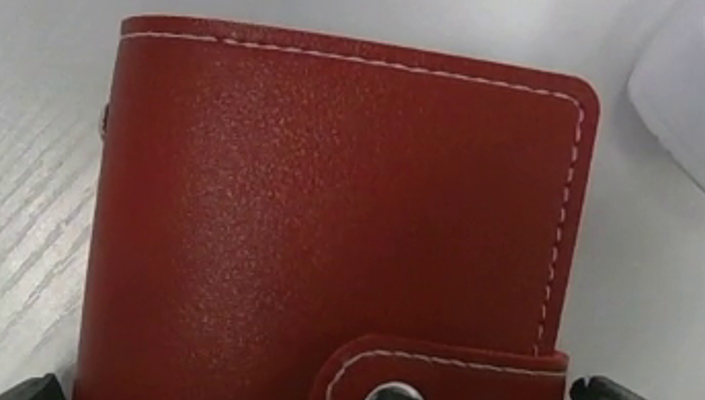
<question>Check whether the surface at (269, 384) lies at a greater depth than the surface at (648, 3).</question>
<answer>No</answer>
<question>What's the length of the vector from the surface at (369, 177) to the surface at (486, 35)? No need to be exact.</question>
<answer>43 mm</answer>
<question>Give me the range from the camera to the surface at (369, 177). No need to be exact.</question>
<answer>125 mm</answer>
